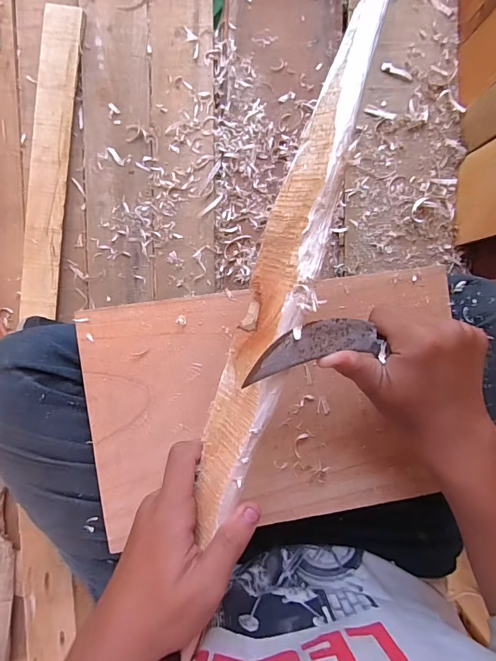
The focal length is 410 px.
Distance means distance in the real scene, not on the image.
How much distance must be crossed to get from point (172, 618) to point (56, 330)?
0.857ft

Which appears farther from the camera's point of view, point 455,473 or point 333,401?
point 333,401

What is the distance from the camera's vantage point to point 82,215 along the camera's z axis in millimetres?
568

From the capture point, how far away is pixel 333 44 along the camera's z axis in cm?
57.1

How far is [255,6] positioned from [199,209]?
28.4 cm

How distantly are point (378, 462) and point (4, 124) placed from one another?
0.63 m

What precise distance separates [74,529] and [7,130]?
515 mm

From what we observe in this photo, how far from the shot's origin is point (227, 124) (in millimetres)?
567

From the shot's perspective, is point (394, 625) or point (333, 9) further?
point (333, 9)

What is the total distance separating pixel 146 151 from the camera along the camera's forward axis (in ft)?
1.85

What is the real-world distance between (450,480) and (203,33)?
1.997 feet

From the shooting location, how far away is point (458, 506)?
29.6 centimetres

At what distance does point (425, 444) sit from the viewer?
292 millimetres

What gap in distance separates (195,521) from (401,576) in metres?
0.26

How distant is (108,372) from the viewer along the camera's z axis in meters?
0.35

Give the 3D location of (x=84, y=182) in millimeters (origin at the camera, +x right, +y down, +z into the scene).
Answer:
(-225, -204, 565)

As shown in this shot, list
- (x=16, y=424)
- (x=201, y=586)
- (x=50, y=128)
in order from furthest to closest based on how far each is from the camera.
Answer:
(x=50, y=128) > (x=16, y=424) > (x=201, y=586)

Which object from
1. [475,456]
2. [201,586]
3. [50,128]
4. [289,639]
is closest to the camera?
[201,586]

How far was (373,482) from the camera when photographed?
1.211ft

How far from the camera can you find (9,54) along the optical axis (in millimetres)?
548

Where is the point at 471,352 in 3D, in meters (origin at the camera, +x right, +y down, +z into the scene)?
(0.152, 0.015, 0.281)

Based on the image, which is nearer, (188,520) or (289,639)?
(188,520)

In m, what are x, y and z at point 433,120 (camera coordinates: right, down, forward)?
(0.257, -0.291, 0.575)
